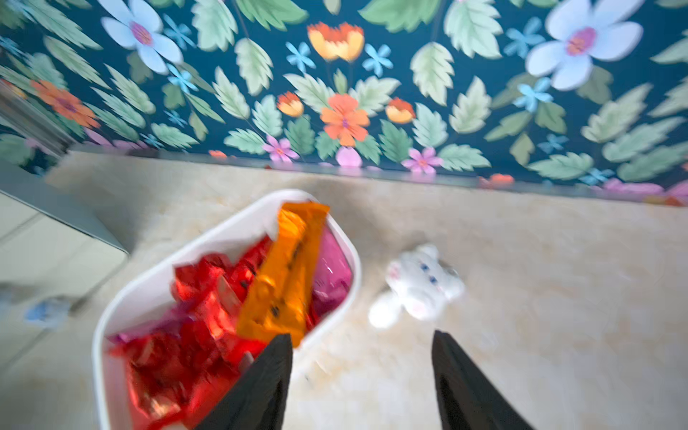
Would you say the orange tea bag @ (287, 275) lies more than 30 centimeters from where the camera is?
no
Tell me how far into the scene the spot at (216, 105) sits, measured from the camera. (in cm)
about 37.3 centimeters
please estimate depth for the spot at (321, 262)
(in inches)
about 10.8 inches
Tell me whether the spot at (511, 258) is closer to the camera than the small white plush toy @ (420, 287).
no
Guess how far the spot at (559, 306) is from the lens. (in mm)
about 285 millimeters
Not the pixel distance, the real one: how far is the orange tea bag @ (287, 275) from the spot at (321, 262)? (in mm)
about 54 millimeters
